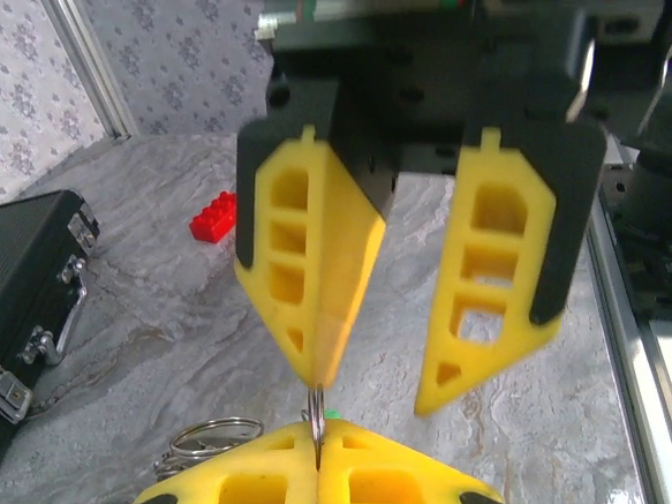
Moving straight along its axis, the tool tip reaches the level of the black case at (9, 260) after 0.29 m.
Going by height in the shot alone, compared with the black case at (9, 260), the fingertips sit lower.
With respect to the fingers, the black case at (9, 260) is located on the left.
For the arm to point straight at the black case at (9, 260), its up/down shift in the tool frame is 0.08 m down.
